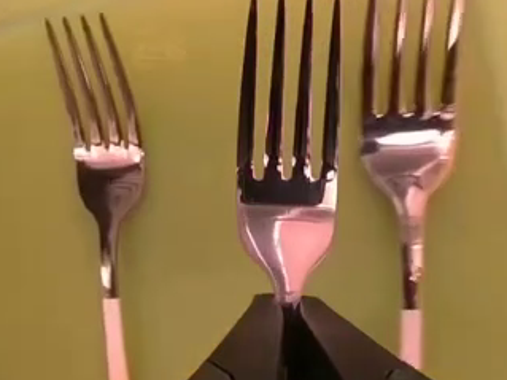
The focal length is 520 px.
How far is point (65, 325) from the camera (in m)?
0.160
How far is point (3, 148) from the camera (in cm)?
15.7
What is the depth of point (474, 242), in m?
0.141
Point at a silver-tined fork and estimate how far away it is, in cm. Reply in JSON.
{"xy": [407, 142], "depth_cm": 13.5}
